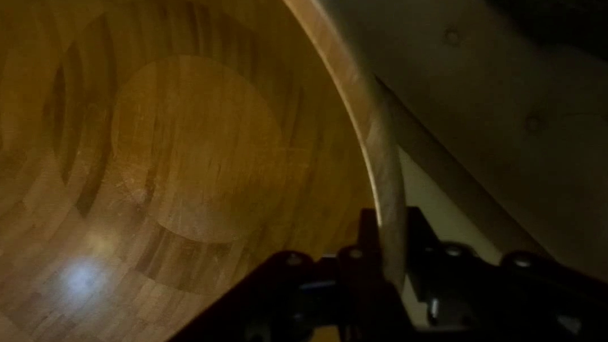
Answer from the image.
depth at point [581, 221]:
54 cm.
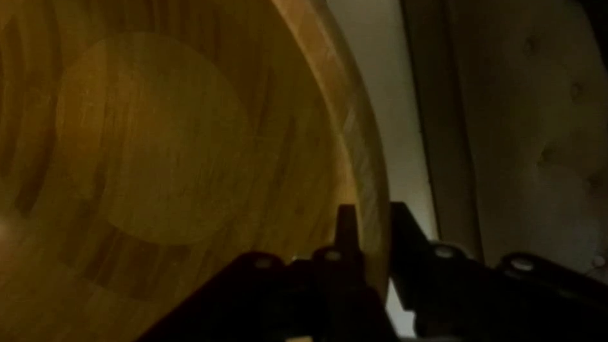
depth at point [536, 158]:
69 cm.
